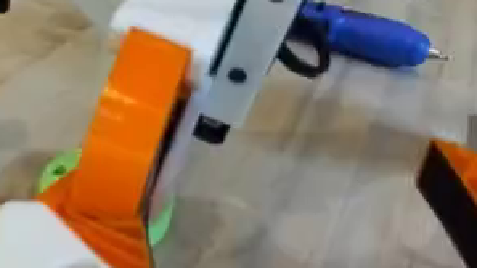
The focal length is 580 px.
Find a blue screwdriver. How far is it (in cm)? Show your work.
Position in the image: (375, 39)
Edge pixels: (368, 62), (379, 18)
Size in the image = sqrt((379 - 368)^2 + (62 - 18)^2) = 45 px
Real size ≈ 4.6 cm
Depth = focal length * real size / size in the image = 580 * 4.6 / 45 = 59.3 cm
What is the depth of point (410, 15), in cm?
75.6
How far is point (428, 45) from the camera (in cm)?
60.0
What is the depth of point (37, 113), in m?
0.46
